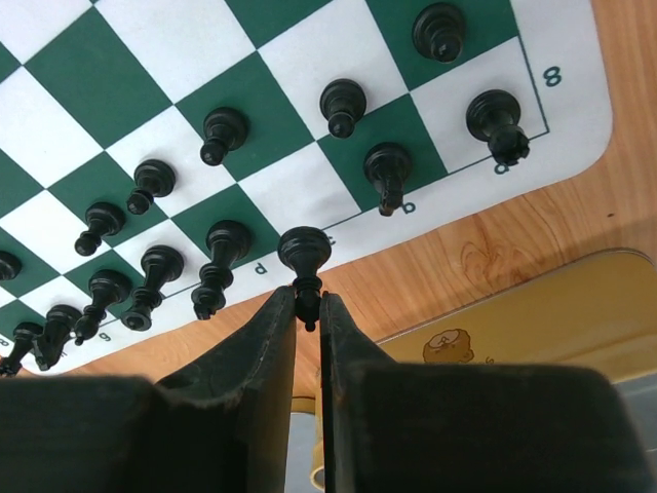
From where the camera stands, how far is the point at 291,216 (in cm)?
18.5

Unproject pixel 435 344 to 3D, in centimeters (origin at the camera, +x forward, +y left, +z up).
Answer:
(21.0, -5.1, -4.7)

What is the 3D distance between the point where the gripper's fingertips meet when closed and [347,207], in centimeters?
4.8

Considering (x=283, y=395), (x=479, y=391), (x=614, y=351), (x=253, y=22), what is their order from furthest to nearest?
(x=614, y=351) → (x=253, y=22) → (x=283, y=395) → (x=479, y=391)

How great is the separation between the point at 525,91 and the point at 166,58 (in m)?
0.120

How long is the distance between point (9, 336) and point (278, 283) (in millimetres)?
169

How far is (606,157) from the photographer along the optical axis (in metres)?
0.161

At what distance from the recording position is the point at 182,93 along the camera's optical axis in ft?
0.500

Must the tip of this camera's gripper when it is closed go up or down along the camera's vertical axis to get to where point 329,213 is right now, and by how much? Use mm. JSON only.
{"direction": "up", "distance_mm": 31}

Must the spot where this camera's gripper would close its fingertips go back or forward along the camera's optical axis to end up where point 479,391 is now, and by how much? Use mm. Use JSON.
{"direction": "back", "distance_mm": 116}

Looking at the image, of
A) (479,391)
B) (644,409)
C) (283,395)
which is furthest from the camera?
(644,409)

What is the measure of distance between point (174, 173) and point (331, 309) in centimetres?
9.5

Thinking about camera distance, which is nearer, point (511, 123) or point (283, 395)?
point (283, 395)

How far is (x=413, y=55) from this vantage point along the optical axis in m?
0.141

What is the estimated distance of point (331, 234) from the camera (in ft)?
0.624

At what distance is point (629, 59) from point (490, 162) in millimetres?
52

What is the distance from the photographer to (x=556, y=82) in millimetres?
143

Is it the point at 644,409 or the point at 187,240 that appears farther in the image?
the point at 644,409

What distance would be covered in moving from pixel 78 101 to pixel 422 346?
0.585 feet

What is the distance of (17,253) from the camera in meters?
0.208

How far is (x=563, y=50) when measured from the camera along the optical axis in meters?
0.137

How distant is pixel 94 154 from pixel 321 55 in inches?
3.82

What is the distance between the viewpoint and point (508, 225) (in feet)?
0.601

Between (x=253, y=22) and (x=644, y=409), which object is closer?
(x=253, y=22)

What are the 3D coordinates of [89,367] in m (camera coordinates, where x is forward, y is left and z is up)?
(0.271, 0.148, -0.075)

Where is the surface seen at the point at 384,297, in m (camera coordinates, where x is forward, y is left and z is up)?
(0.215, -0.027, -0.025)

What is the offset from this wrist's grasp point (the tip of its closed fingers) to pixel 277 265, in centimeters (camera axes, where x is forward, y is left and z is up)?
(5.4, 1.6, 0.8)
